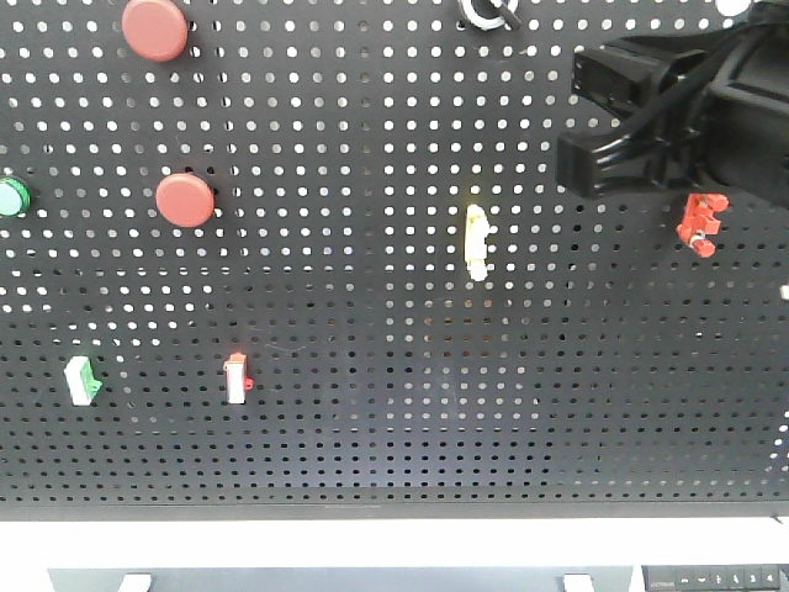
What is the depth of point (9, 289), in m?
0.472
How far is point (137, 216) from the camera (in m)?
0.451
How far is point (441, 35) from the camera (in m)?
0.398
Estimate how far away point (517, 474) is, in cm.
56.3
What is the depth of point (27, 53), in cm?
39.6
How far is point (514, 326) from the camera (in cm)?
49.2
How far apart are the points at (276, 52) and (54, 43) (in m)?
0.143
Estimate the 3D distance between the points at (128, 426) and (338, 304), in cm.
22.3
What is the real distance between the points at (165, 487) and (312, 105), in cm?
38.5
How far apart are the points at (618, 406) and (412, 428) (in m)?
0.182
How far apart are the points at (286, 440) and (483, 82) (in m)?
0.342
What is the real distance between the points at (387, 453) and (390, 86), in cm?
31.7
